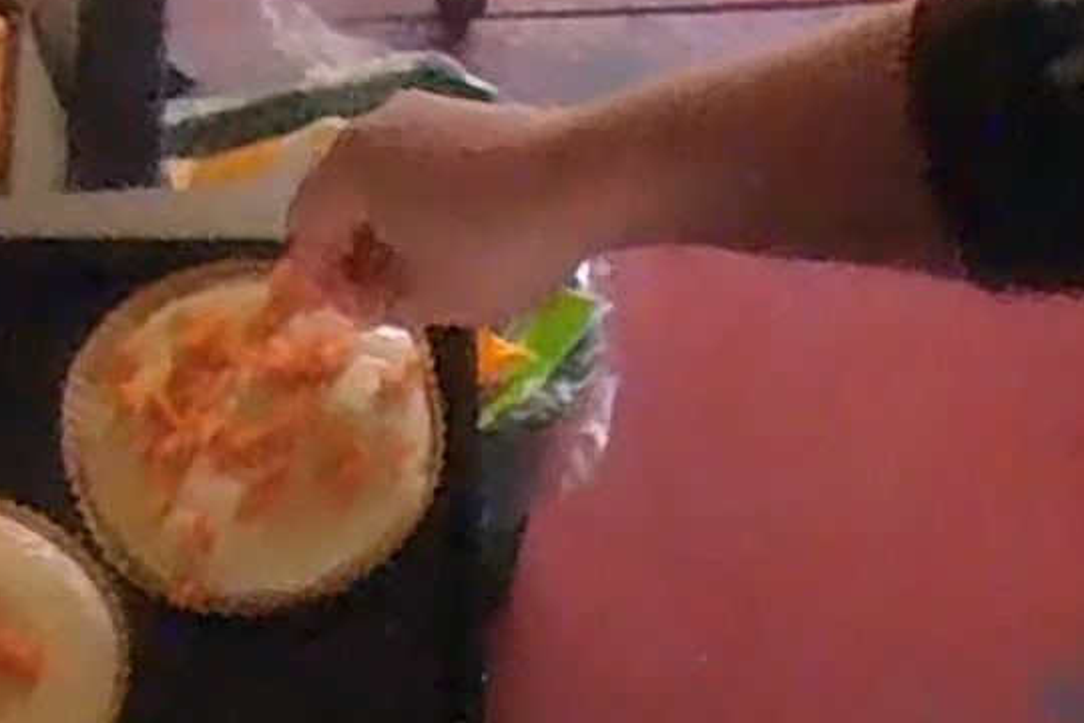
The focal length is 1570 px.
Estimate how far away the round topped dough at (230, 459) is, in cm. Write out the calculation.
Edges: (62, 437), (444, 437)
Real size ≈ 15.3 cm
Apparent size = 444 − 62 = 382 px
Distance from the camera = focal length × real size / apparent size = 1570 × 15.3 / 382 = 62.9 cm
